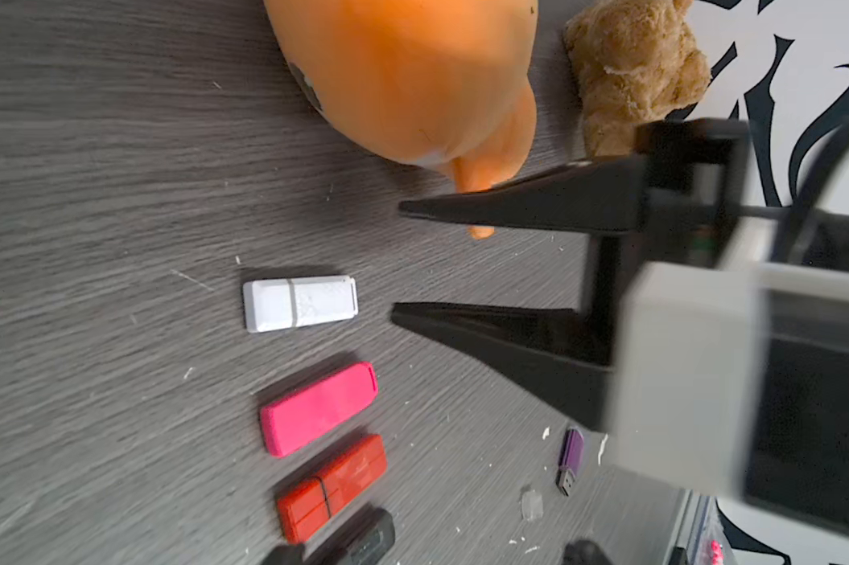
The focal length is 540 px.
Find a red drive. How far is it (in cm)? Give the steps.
Position in the image: (343, 479)
Edge pixels: (282, 528), (383, 444)
Size in pixels = √((383 − 282)² + (528 − 444)²) = 131 px
Real size ≈ 5.6 cm
Depth = focal length × real size / size in pixels = 540 × 5.6 / 131 = 23.1 cm
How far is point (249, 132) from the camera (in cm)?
21.7
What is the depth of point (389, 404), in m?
0.262
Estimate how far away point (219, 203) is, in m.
0.201
